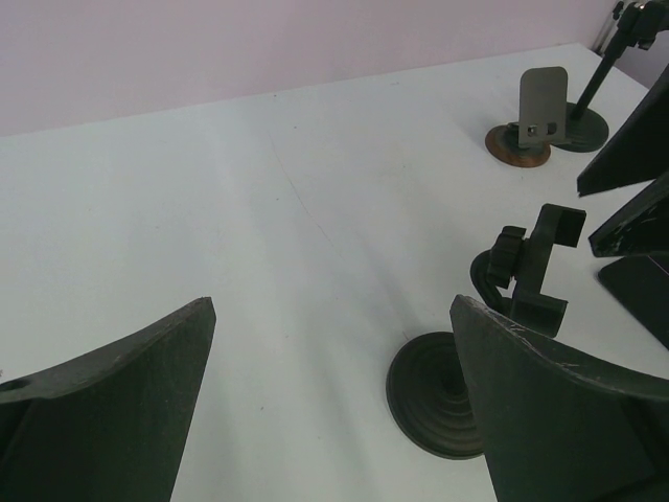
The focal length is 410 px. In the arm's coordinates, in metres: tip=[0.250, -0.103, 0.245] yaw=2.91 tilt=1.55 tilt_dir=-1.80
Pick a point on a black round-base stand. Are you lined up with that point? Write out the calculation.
Black round-base stand: at (425, 389)
Going straight down, the gripper lands at: (328, 454)
Offset right in the image ≈ 0.086 m
Offset up in the image ≈ 0.052 m
Image right, in the arm's axes = (cos(yaw), sin(yaw)) = (cos(2.91), sin(2.91)) = (-0.973, 0.230)
Image up, in the arm's axes = (-sin(yaw), cos(yaw)) = (-0.230, -0.973)
Move = offset right × image right + offset up × image up = 0.086 × (-0.973, 0.230) + 0.052 × (-0.230, -0.973) = (-0.096, -0.031) m
New position = tip + move = (0.250, -0.103) + (-0.096, -0.031) = (0.154, -0.134) m
Distance to move = √((-0.096)² + (-0.031)²) = 0.101 m
Lined up (within 0.02 m)? 0.101 ≥ 0.02, so no
